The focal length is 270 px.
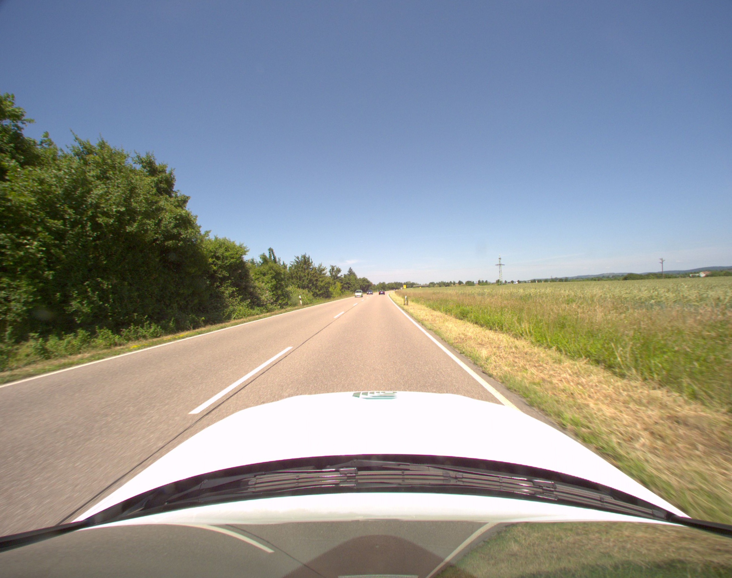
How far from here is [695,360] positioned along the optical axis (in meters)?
3.87

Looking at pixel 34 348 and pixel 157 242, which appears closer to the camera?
pixel 34 348

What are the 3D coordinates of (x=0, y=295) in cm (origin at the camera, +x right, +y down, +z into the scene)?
(-985, 22, 728)

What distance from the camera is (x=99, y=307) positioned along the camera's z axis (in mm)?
9496

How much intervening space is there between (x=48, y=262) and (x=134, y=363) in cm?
598

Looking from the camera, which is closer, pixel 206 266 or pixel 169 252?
pixel 169 252

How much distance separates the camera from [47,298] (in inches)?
332

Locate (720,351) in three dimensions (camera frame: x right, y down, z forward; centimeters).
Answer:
(470, 85, 368)

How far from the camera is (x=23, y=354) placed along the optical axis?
7.09 metres

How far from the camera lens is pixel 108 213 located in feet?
30.7

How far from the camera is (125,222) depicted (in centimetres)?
1007

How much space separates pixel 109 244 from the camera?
9575 mm

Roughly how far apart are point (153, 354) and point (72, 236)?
5492mm

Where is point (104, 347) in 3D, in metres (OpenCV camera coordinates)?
(-8.61, 1.93, 8.84)

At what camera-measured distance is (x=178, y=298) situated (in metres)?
13.6

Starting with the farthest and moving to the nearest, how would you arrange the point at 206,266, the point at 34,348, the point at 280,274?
the point at 280,274, the point at 206,266, the point at 34,348

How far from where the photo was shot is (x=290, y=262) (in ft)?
144

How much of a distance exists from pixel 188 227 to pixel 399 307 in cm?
1553

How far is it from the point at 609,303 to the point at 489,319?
3.64m

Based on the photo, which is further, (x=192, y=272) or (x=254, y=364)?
(x=192, y=272)

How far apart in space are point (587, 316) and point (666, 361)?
302cm

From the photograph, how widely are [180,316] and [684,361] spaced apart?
15.5 m

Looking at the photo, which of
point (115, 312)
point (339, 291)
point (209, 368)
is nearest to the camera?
point (209, 368)
